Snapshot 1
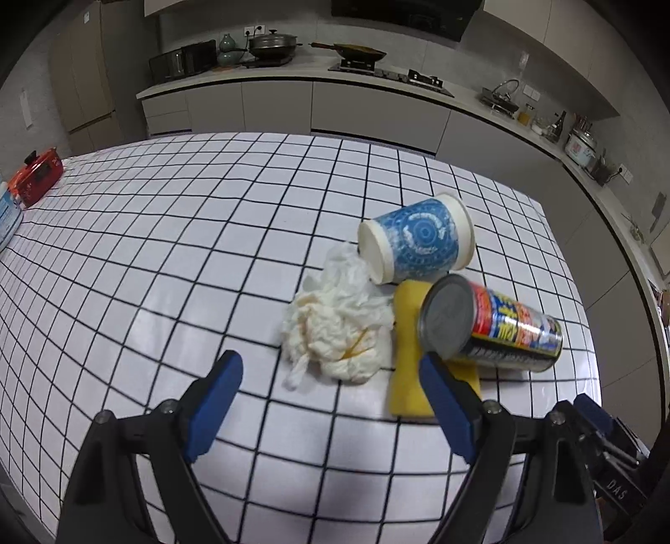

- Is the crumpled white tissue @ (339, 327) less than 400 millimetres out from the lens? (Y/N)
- Y
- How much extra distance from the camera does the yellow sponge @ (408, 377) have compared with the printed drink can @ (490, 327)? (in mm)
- 33 millimetres
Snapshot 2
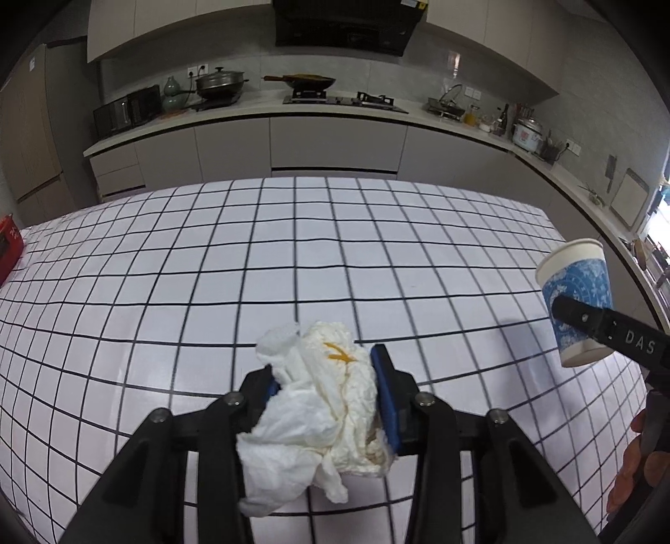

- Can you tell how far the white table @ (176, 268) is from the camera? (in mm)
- 229 millimetres
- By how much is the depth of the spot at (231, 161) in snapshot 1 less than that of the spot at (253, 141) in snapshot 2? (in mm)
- 906 millimetres
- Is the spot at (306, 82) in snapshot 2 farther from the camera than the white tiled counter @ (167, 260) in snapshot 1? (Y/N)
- Y
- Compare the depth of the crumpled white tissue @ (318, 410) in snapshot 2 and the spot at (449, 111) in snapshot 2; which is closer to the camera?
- The crumpled white tissue @ (318, 410) in snapshot 2
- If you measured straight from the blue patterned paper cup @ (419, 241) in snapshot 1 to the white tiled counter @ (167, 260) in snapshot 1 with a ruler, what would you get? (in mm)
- 230 millimetres
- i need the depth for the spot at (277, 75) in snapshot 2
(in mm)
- 1336 millimetres
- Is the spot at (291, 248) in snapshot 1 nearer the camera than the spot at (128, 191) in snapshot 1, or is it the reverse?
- The spot at (291, 248) in snapshot 1
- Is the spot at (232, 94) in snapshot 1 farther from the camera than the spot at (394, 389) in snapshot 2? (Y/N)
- Y
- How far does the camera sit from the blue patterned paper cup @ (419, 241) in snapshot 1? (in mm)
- 181 millimetres
